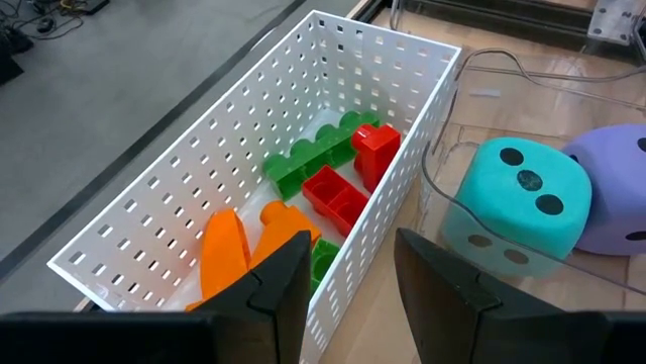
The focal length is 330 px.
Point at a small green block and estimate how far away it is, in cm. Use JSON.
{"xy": [330, 151], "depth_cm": 32.4}
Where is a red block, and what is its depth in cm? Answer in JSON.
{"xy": [337, 200], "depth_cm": 28.1}
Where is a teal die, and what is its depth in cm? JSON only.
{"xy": [526, 188], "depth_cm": 22.7}
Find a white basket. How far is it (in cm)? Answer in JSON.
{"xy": [344, 66], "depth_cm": 33.1}
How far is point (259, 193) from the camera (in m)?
0.332
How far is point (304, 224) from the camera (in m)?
0.274
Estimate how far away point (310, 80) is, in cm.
34.4
